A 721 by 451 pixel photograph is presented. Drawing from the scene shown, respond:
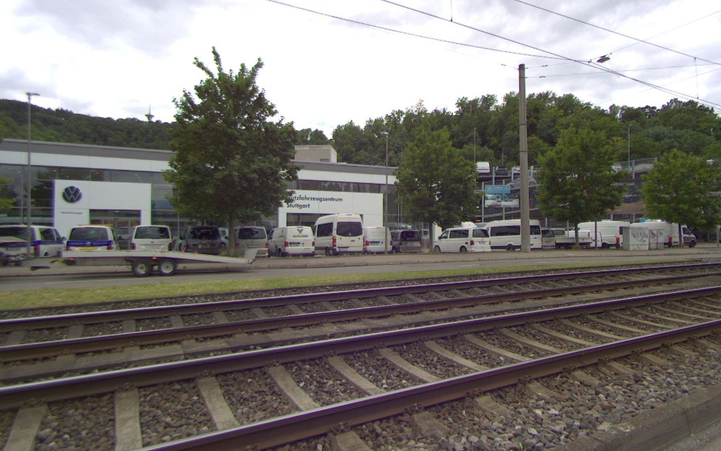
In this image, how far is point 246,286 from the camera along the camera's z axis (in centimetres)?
859

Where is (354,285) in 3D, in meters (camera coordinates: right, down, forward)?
(-0.14, 1.27, 9.26)

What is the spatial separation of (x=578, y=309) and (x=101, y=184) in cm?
3039

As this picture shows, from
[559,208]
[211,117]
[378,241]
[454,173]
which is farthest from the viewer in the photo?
[559,208]

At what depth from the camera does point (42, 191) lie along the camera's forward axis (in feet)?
124

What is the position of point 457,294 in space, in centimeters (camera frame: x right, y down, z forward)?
(213, 145, 908)

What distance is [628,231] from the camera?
29.0 meters

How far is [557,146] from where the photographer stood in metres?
29.6

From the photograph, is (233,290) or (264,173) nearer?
(233,290)

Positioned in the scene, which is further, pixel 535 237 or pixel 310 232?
pixel 535 237

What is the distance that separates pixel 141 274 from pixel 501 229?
25.2 m

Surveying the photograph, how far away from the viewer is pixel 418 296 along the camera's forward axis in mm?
8853

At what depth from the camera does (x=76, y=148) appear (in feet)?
91.9

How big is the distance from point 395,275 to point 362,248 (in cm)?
1352

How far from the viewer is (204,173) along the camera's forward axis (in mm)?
18519

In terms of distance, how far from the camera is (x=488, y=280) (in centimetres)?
1025

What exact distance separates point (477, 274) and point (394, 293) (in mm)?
3354

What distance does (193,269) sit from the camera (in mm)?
15279

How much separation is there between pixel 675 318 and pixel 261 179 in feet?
52.0

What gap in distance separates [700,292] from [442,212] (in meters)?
14.6

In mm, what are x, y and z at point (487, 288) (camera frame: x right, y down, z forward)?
(2959, 1394, 9688)

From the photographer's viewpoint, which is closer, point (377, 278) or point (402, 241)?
point (377, 278)

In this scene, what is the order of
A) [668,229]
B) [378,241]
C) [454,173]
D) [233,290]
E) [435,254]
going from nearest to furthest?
[233,290] < [435,254] < [454,173] < [378,241] < [668,229]
